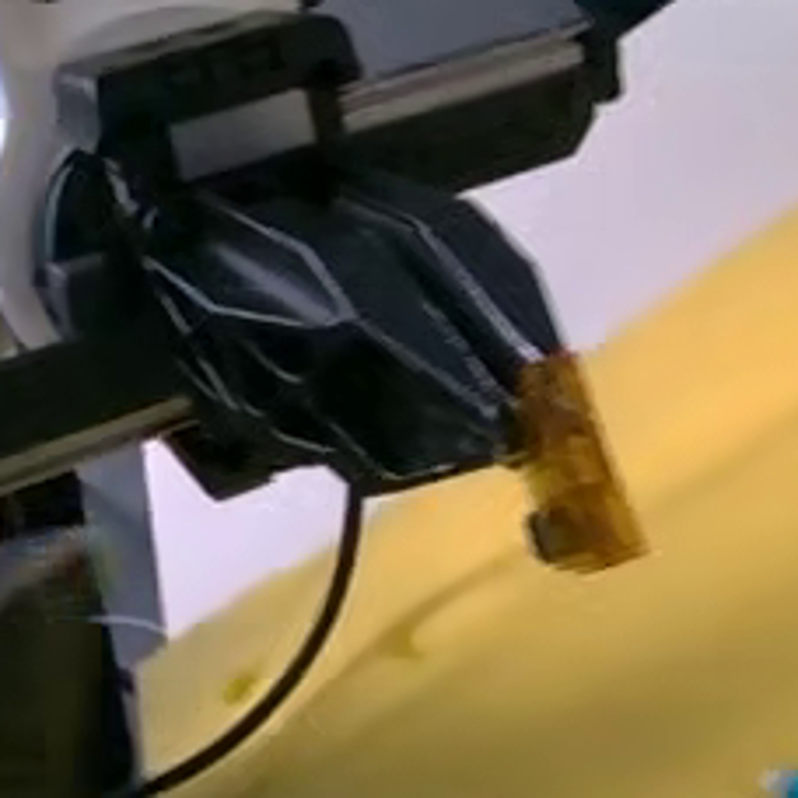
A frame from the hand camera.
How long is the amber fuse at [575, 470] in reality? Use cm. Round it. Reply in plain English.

2 cm.

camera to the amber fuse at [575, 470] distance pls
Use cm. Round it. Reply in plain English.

About 12 cm.

